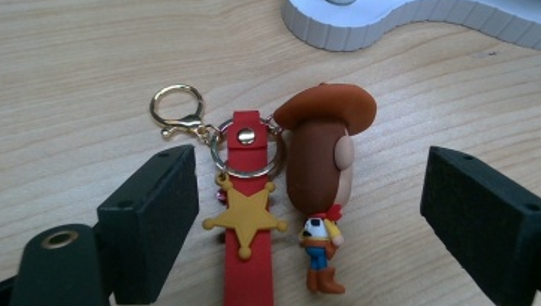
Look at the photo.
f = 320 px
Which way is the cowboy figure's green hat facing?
The hat is brown, not green, and its top points toward the top of the image.
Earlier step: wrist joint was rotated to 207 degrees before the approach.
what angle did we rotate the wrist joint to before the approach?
The wrist joint was rotated to 207 degrees.
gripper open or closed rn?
Open
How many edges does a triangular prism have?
A triangular prism has 9 edges.
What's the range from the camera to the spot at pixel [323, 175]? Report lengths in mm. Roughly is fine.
approximately 163 millimetres
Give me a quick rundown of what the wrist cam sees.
A cowboy figure keychain with a red strap, a gold star charm and metal rings is lying on a light wood surface. Black gripper fingers show at the left and right edges. Part of a pale object with a curvy, ridged edge is at the top right.
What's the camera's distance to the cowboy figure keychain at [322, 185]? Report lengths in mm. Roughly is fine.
approximately 162 millimetres
